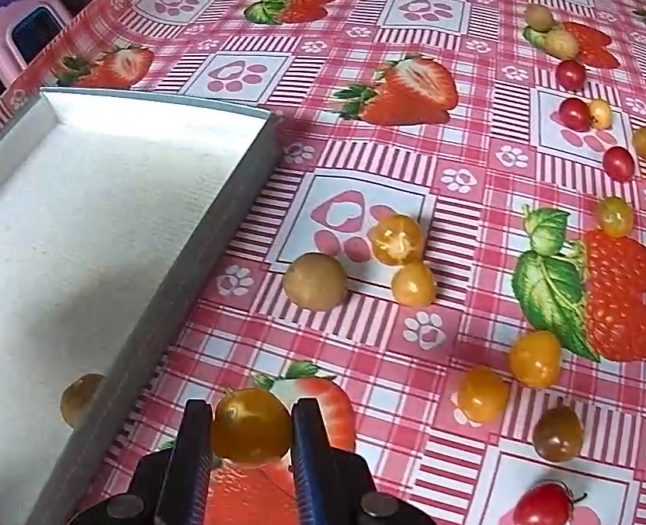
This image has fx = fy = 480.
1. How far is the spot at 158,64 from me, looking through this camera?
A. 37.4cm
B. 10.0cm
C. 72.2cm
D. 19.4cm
A. 37.4cm
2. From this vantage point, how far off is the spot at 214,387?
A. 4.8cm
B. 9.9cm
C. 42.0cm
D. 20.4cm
D. 20.4cm
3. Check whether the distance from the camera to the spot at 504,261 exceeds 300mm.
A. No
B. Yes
A. No
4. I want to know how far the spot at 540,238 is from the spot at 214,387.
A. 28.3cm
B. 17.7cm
B. 17.7cm
